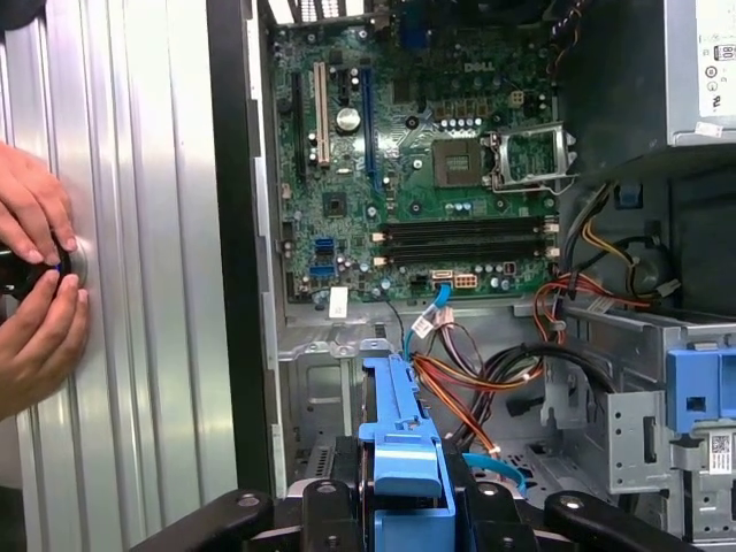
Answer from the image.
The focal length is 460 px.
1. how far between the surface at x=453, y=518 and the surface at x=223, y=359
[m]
~0.36 m.
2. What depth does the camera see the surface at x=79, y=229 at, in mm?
~428 mm.
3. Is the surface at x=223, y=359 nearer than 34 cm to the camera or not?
No.
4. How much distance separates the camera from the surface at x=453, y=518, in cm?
~11 cm.
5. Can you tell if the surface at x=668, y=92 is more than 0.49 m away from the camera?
No.
